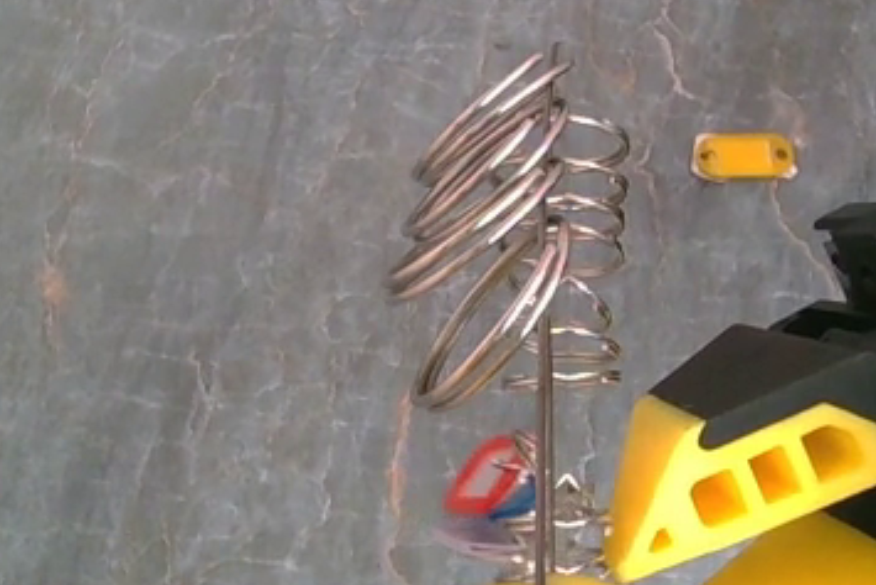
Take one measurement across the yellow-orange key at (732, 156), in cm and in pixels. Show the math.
Physical size: about 5.3 cm
Edge pixels: (692, 156), (798, 156)
Size in the image = 798 - 692 = 106 px
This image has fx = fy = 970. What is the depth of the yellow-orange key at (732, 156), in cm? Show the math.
Depth = focal length * physical size / size in the image = 970 * 5.3 / 106 = 48.5 cm
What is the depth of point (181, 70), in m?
0.469
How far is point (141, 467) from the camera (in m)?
0.421
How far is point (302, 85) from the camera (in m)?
0.472
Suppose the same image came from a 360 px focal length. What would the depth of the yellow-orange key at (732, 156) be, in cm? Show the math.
Depth = focal length * physical size / size in the image = 360 * 5.3 / 106 = 18.0 cm
